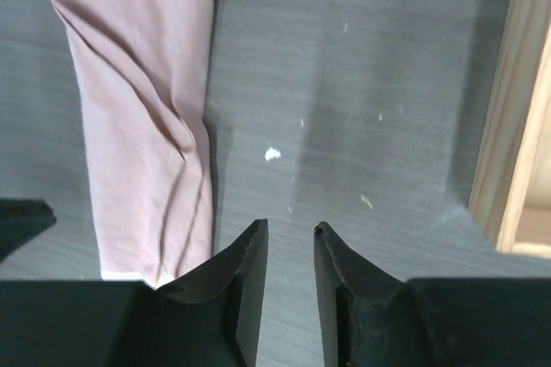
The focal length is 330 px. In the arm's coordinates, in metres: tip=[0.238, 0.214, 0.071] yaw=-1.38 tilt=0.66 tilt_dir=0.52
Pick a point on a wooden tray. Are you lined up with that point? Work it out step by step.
Wooden tray: pixel (546, 206)
Spot straight below the gripper: (313, 192)
Gap right in the image ≈ 0.126 m
Gap up in the image ≈ 0.000 m
Image right, in the arm's axes = (cos(yaw), sin(yaw)) = (cos(-1.38), sin(-1.38)) = (0.190, -0.982)
Image up, in the arm's axes = (-sin(yaw), cos(yaw)) = (0.982, 0.190)
Move = gap right × image right + gap up × image up = 0.126 × (0.190, -0.982) + 0.000 × (0.982, 0.190) = (0.024, -0.124) m
Goal = tip + move = (0.238, 0.214) + (0.024, -0.124) = (0.262, 0.090) m
Distance to move = √(0.024² + (-0.124)²) = 0.126 m
Lined up (within 0.02 m)? 0.126 ≥ 0.02, so no
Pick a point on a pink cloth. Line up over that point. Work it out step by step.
Pink cloth: pixel (140, 40)
Spot straight below the gripper: (313, 192)
Gap right in the image ≈ -0.110 m
Gap up in the image ≈ 0.091 m
Image right, in the arm's axes = (cos(yaw), sin(yaw)) = (cos(-1.38), sin(-1.38)) = (0.190, -0.982)
Image up, in the arm's axes = (-sin(yaw), cos(yaw)) = (0.982, 0.190)
Move = gap right × image right + gap up × image up = -0.110 × (0.190, -0.982) + 0.091 × (0.982, 0.190) = (0.068, 0.125) m
Goal = tip + move = (0.238, 0.214) + (0.068, 0.125) = (0.306, 0.339) m
Distance to move = √(0.068² + 0.125²) = 0.142 m
Lined up to begin with (within 0.02 m)? 0.142 ≥ 0.02, so no
